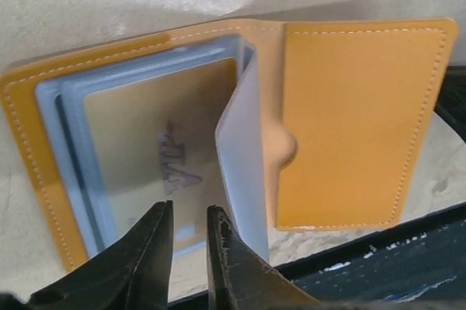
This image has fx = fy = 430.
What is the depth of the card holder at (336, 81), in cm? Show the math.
Actual size: about 15.2 cm
Edges: (21, 150), (425, 129)
Size in pixels = sqrt((425 - 21)^2 + (150 - 129)^2) = 405 px
Distance from the camera = focal length * actual size / size in pixels = 430 * 15.2 / 405 = 16.1 cm
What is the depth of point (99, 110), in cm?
14.9
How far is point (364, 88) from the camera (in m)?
0.158
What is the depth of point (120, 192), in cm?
17.1
